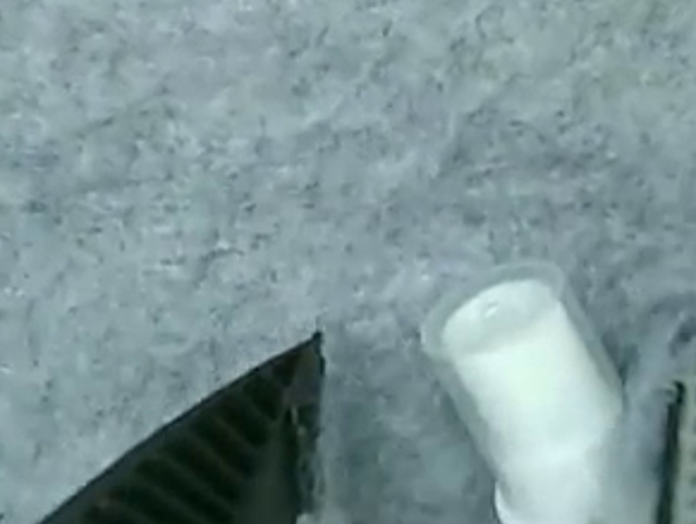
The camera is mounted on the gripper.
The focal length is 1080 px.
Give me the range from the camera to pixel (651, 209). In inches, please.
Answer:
Close to 4.8 inches.
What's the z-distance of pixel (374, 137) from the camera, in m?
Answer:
Roughly 0.121 meters from the viewpoint.
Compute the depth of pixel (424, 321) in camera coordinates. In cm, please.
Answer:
I'd estimate 13.0 centimeters.
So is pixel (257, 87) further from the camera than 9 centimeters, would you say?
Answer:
Yes
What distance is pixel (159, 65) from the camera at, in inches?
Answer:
Estimated at 4.7 inches.
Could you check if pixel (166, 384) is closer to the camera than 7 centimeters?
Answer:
No
